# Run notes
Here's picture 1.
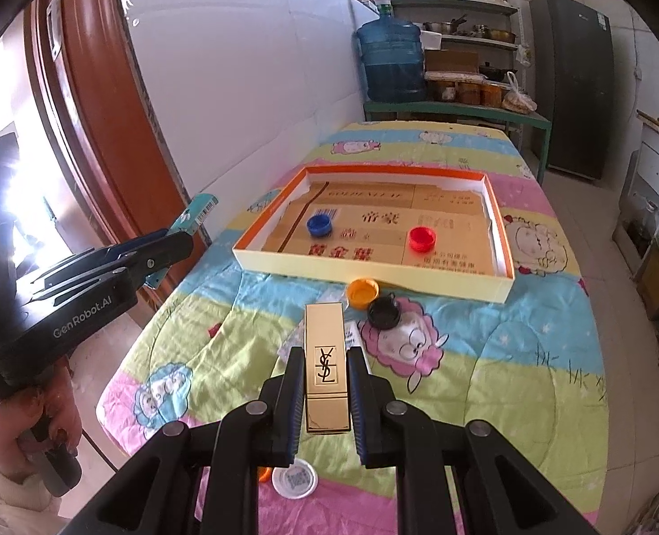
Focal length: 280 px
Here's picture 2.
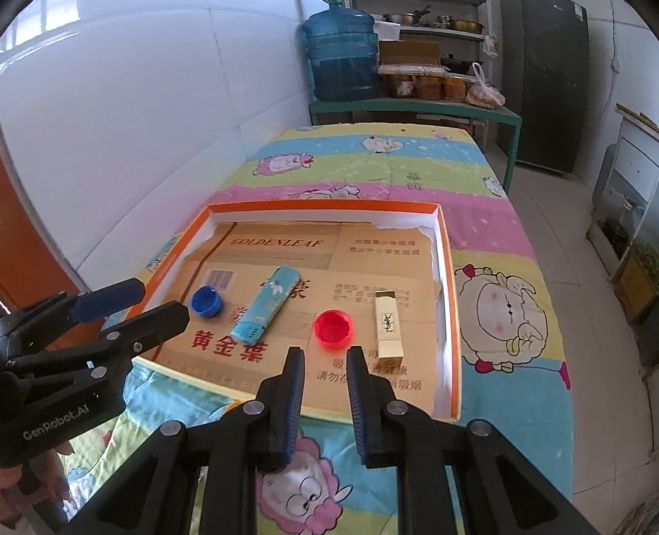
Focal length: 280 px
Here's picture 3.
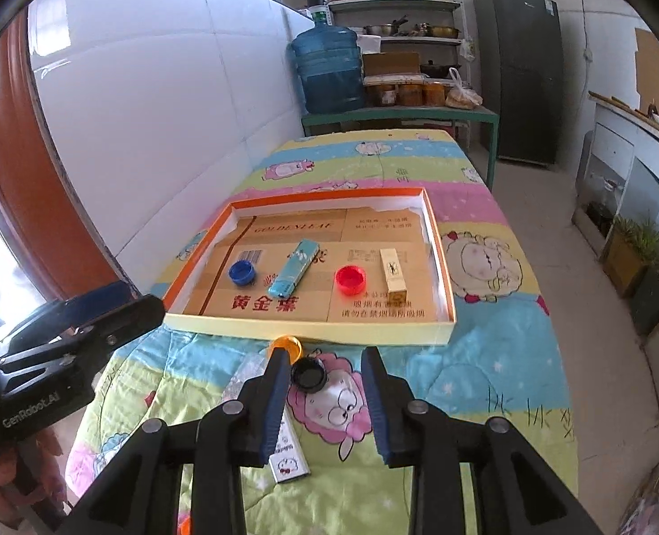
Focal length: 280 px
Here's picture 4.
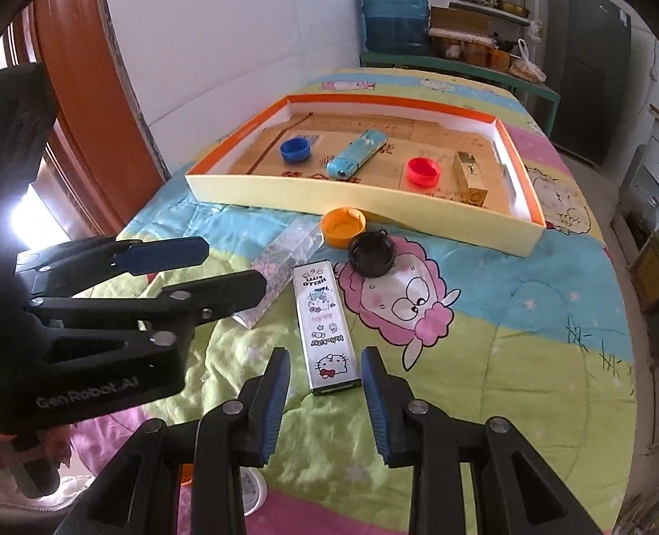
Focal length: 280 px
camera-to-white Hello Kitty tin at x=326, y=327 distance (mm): 141
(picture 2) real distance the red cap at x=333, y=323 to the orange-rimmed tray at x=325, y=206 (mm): 153
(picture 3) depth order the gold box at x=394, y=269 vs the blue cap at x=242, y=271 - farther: blue cap
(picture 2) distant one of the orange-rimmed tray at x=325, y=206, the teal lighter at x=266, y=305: orange-rimmed tray
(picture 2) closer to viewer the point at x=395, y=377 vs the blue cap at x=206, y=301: point at x=395, y=377
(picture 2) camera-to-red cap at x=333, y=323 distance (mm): 220
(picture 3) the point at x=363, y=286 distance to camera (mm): 273
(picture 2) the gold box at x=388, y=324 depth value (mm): 199
